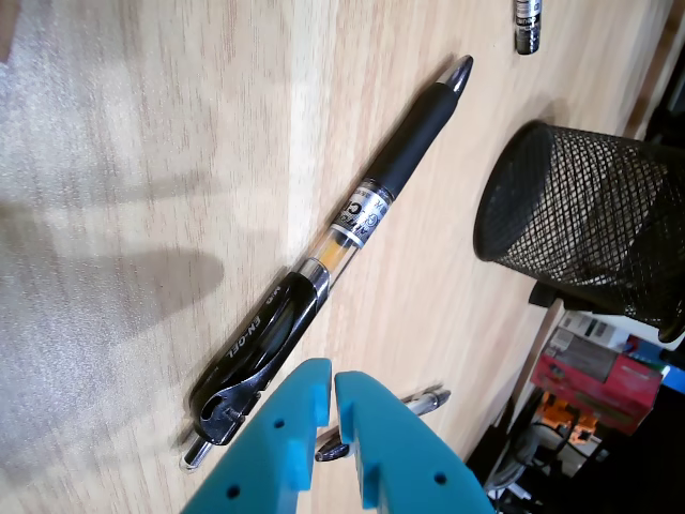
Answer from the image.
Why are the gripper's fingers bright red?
They aren't red; they're teal blue.
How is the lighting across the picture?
The tabletop is brightly lit with some soft shadows and glare, while the far right side is dark.
Would point (168, 447) be more than 75 mm from the camera in this shot?
yes
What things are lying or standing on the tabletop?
Some pens and a black mesh cup
Point (52, 185) vs point (184, 252): is the first one nearer the camera?
yes
So how far away from us is the black pen seen at (343, 229) in this picture? Answer in mm.
155 mm
